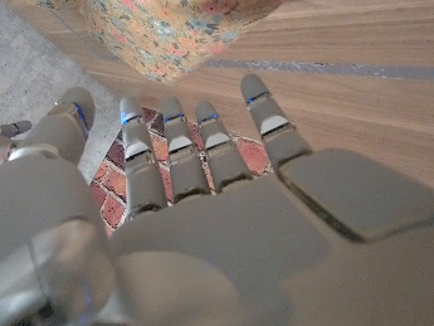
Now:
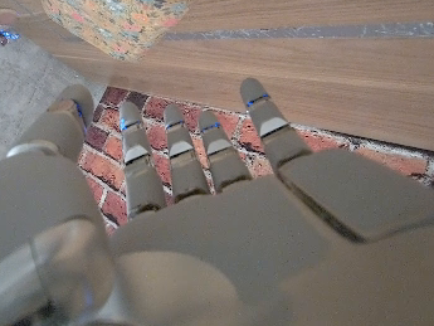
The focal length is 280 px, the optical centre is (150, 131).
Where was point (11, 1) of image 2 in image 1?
[55, 18]
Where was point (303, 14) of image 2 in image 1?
[368, 52]
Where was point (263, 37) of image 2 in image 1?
[316, 71]
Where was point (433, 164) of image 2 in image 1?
out of view
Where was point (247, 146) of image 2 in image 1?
hidden
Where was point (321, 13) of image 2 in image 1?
[389, 52]
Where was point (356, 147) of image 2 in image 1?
hidden
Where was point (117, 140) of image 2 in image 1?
hidden
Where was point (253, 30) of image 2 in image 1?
[305, 64]
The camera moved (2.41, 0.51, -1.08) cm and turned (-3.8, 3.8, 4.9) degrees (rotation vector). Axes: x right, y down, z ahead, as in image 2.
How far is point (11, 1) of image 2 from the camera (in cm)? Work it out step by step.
In image 1: (55, 18)
Lens distortion: small, but non-square pixels can throw off triangulation
Depth ≈ 60.4 cm
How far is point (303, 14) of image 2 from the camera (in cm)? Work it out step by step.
In image 1: (368, 52)
Lens distortion: small, but non-square pixels can throw off triangulation
Depth ≈ 27.1 cm
